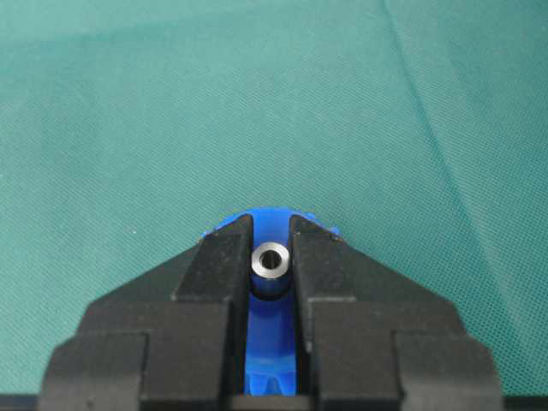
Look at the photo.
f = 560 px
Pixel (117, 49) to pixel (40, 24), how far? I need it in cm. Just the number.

4.6

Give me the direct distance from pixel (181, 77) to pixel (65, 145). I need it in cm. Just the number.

6.1

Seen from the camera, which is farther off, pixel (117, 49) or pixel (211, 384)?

pixel (117, 49)

